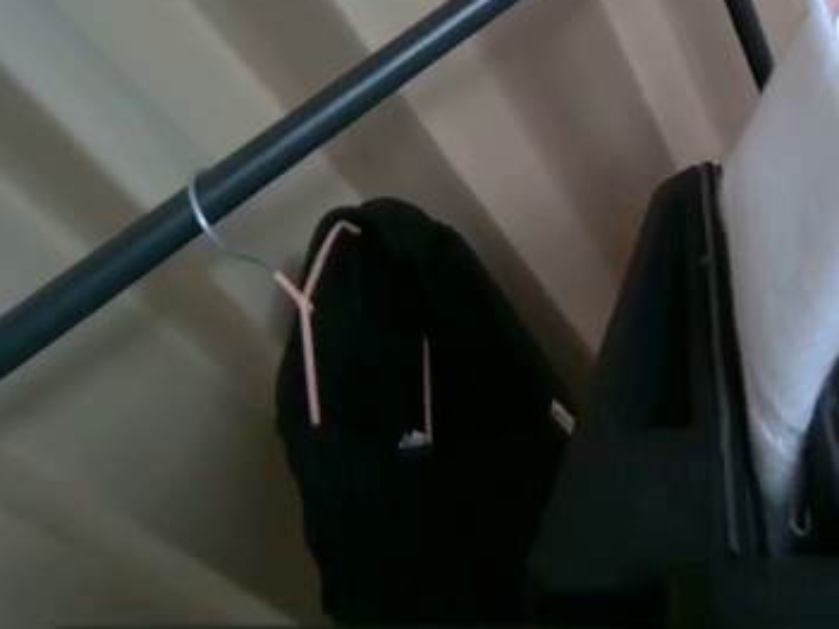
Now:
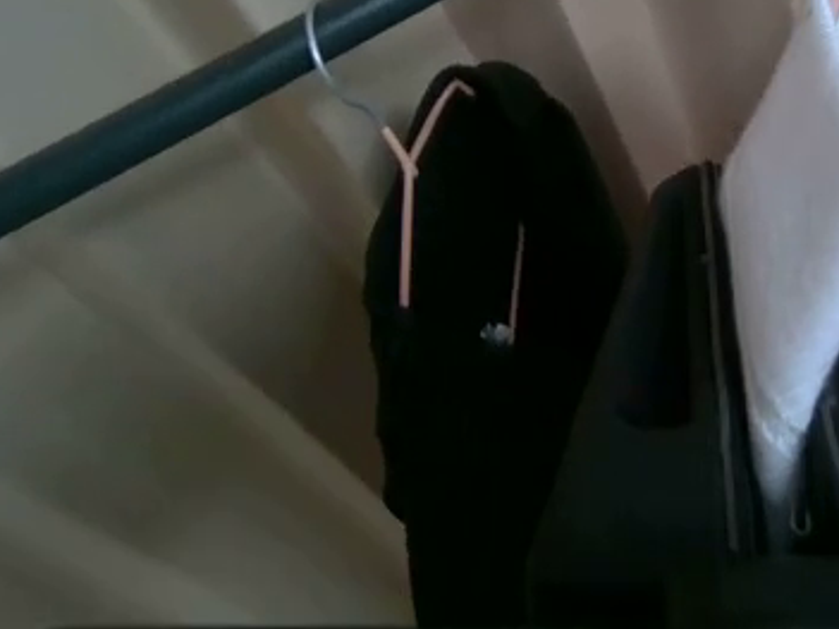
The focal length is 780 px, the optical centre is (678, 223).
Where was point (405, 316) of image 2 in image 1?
[318, 434]
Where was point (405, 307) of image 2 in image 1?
[316, 424]
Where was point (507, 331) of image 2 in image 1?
[425, 439]
